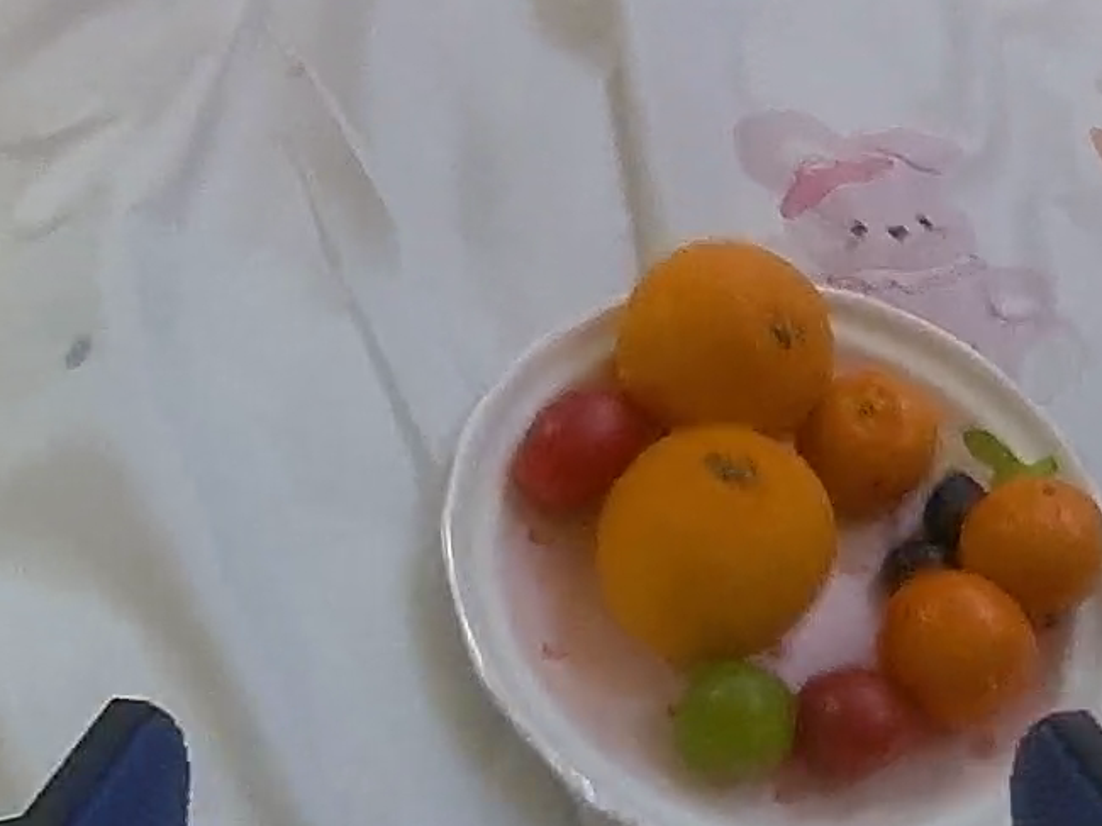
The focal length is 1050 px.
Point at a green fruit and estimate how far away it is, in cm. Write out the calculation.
Location: (736, 718)
Opposite edges: (672, 720), (794, 720)
Size in pixels = 794 − 672 = 122 px
Actual size ≈ 3.0 cm
Distance from the camera = focal length × actual size / size in pixels = 1050 × 3.0 / 122 = 25.8 cm
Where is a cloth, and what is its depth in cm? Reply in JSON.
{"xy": [387, 21], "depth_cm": 41.6}
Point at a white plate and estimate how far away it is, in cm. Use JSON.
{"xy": [585, 696], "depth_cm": 26.1}
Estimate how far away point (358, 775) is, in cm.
23.2
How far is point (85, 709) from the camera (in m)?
0.226
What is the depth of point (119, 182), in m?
0.319
